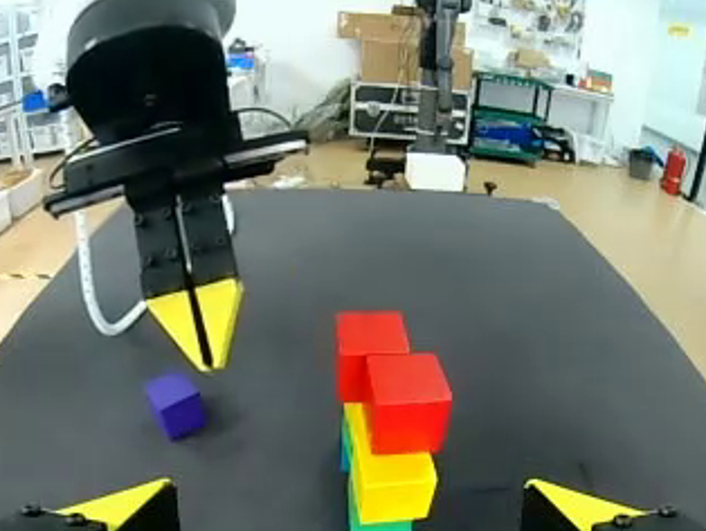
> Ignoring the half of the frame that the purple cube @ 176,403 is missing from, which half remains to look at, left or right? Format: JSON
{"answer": "left"}
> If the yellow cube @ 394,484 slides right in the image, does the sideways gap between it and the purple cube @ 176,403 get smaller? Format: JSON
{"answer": "no"}
